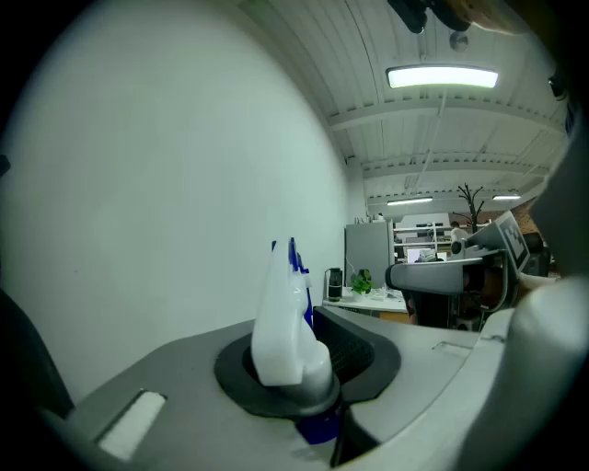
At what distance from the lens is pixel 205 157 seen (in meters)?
0.319

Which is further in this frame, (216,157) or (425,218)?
(425,218)

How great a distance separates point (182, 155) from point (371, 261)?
164.4 cm

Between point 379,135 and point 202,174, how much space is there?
2.376 meters

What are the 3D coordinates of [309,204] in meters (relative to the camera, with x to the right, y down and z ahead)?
(0.082, -0.209, 0.860)

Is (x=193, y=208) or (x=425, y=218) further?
(x=425, y=218)

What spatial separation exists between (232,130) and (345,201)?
5.474 ft

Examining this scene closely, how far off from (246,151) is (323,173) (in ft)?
2.731

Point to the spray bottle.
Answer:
(282, 322)

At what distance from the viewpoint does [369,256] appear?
4.647ft

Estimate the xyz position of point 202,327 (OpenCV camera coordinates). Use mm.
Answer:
(-246, 236, 286)

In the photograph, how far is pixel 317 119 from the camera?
116.4 cm

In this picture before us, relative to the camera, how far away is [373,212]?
12.074 feet

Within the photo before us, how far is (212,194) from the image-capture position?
34.4 cm

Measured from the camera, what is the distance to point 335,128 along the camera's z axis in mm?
1439

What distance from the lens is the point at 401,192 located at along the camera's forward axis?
3.125 m

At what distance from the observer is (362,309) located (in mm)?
807

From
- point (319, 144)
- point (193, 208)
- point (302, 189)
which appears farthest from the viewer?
point (319, 144)
